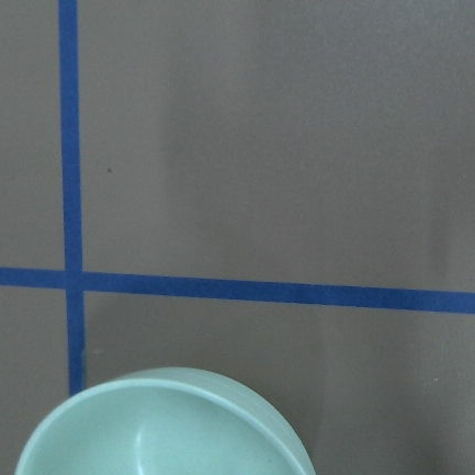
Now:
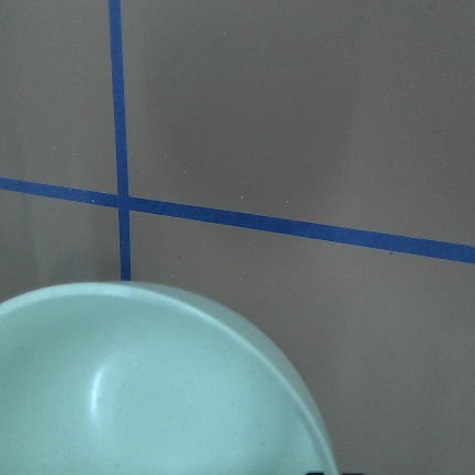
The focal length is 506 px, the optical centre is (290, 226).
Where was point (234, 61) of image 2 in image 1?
out of view
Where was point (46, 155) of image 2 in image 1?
out of view
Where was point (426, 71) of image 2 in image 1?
out of view
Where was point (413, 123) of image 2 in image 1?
out of view
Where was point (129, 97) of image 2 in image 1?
out of view
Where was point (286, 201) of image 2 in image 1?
out of view
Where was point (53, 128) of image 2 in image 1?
out of view
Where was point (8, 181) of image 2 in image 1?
out of view
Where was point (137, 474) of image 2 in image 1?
out of view
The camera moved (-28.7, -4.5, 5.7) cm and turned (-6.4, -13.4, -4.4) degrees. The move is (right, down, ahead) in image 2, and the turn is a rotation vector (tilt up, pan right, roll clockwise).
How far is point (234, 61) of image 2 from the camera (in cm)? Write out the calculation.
Match in image 1: out of view, so can't triangulate
Depth ≈ 31.6 cm
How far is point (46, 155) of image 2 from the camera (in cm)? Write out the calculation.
Match in image 1: out of view, so can't triangulate
Depth ≈ 39.6 cm
